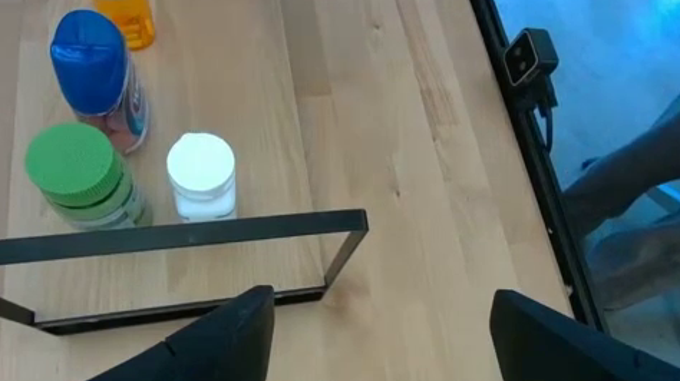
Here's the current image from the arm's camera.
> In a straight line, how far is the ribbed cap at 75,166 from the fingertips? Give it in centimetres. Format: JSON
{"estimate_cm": 21.5}
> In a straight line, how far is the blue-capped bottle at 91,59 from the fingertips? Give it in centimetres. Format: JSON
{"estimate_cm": 26.2}
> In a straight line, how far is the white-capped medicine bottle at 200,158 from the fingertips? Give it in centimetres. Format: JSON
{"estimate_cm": 20.3}
